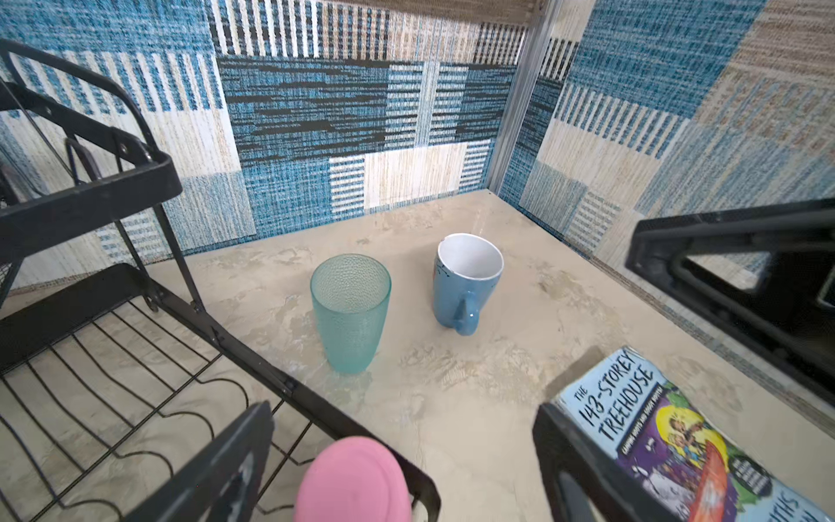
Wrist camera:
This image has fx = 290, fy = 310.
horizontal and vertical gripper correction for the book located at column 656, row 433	258 mm to the right, 200 mm down
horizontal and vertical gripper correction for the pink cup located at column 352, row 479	28 mm to the left, 84 mm down
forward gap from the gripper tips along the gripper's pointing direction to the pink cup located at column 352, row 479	26 mm
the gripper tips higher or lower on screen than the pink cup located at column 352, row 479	higher
